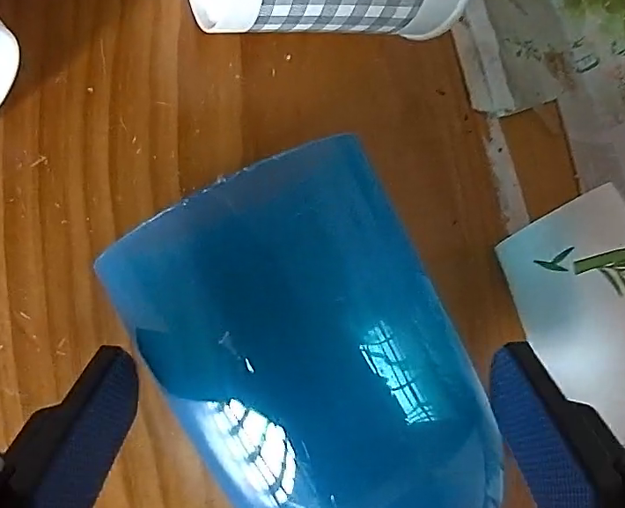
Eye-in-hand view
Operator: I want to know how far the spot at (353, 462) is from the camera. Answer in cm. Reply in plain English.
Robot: Around 10.3 centimeters.
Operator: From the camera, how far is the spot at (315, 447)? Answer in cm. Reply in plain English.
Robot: The camera is 10.2 centimeters from the spot at (315, 447).
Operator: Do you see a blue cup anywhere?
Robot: yes
